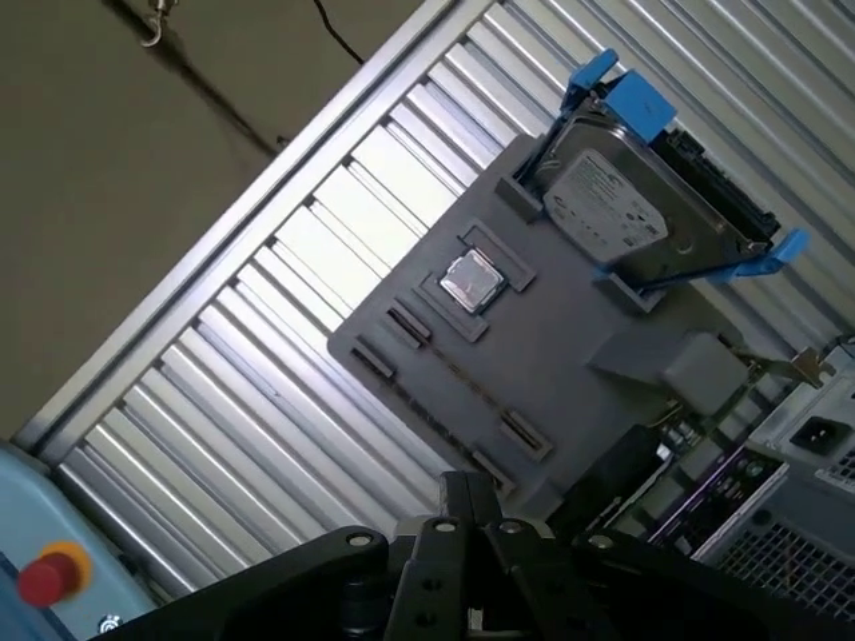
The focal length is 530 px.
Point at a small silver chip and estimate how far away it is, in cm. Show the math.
Location: (473, 281)
Edges: (453, 262), (491, 300)
Size in pixels = sqrt((491 - 453)^2 + (300 - 262)^2) = 54 px
Actual size ≈ 3.6 cm
Distance = focal length * actual size / size in pixels = 530 * 3.6 / 54 = 35.3 cm
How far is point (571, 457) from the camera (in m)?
0.37
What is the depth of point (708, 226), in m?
0.22
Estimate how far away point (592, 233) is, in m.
0.32
